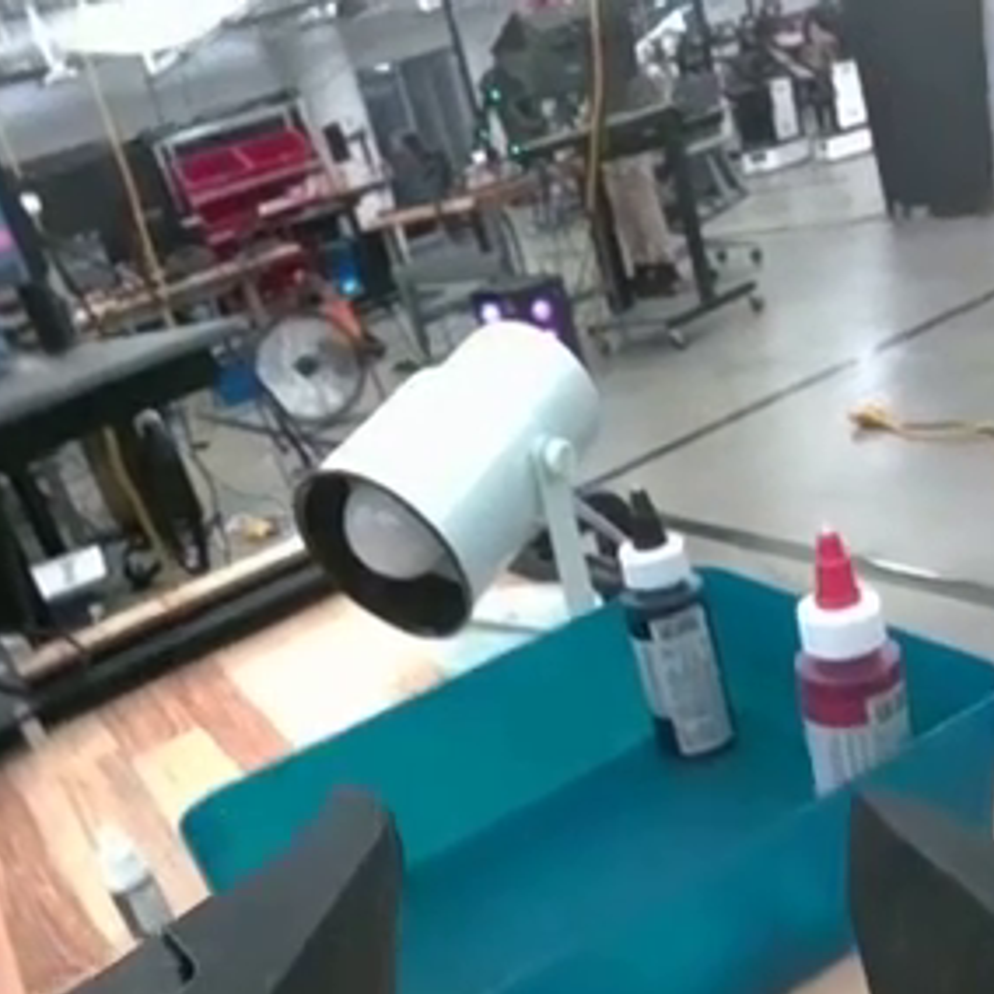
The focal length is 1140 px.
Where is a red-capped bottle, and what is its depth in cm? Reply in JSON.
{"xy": [852, 663], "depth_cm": 37.3}
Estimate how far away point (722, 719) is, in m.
0.50
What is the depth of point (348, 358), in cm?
482.5
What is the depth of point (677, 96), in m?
4.82
